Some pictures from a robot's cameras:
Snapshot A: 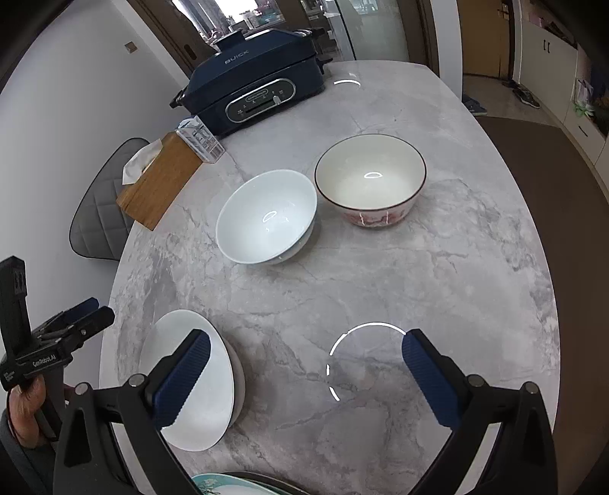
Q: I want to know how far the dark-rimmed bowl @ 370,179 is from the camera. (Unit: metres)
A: 0.274
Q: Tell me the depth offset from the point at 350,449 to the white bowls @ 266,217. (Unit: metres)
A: 0.120
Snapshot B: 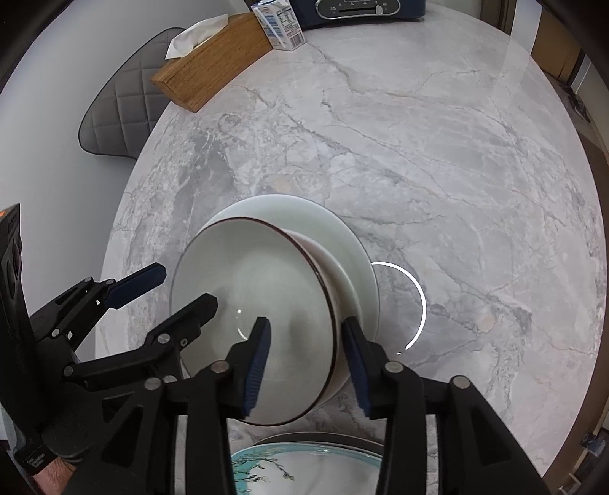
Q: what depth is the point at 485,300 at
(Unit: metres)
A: 0.155
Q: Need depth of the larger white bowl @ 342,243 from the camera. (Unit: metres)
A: 0.132
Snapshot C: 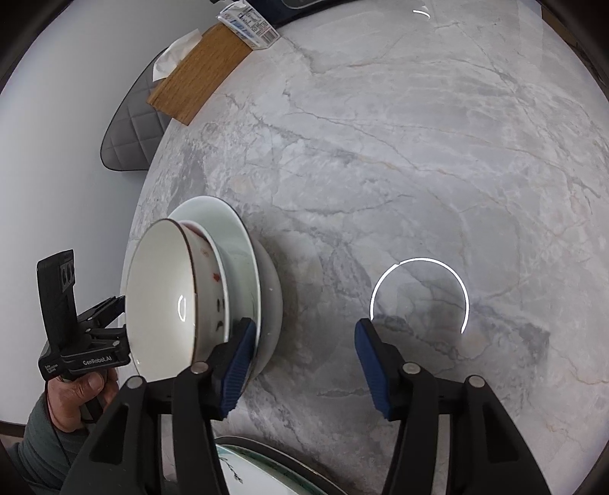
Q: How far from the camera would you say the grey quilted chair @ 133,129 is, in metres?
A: 0.503
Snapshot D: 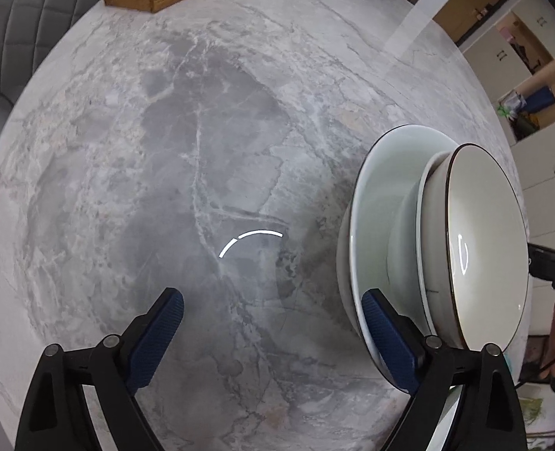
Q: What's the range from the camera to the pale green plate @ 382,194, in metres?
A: 0.133
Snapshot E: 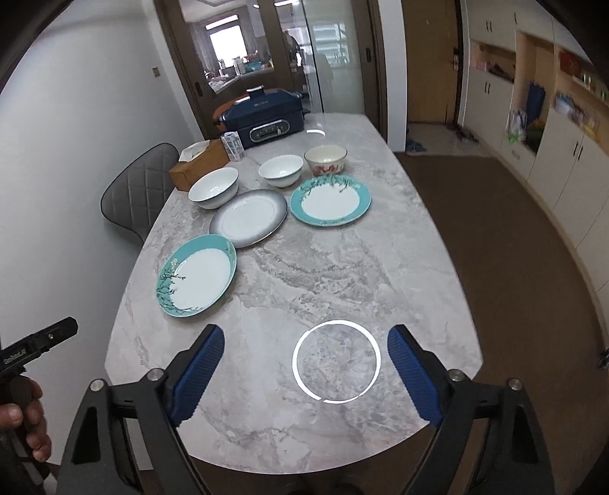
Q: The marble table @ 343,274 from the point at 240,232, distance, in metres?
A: 0.255
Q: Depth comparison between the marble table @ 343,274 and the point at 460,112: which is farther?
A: point at 460,112
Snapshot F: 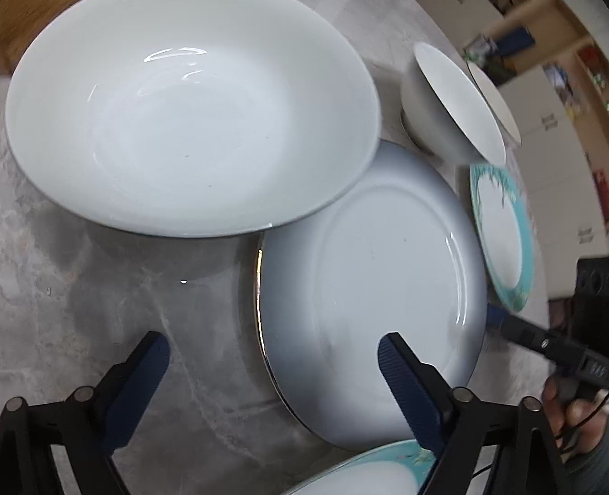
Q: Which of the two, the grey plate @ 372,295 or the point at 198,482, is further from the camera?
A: grey plate @ 372,295
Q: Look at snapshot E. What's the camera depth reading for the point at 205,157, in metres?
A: 0.680
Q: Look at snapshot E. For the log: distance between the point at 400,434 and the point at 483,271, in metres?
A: 1.285
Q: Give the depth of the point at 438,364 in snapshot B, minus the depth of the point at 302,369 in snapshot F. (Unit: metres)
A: 0.039
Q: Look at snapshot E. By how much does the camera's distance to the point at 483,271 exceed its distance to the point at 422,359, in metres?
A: 1.025
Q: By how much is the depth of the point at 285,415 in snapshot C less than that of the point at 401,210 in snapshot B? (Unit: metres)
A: 0.034
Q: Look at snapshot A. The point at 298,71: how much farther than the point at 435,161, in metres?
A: 0.094
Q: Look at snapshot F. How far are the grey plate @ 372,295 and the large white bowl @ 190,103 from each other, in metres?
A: 0.138
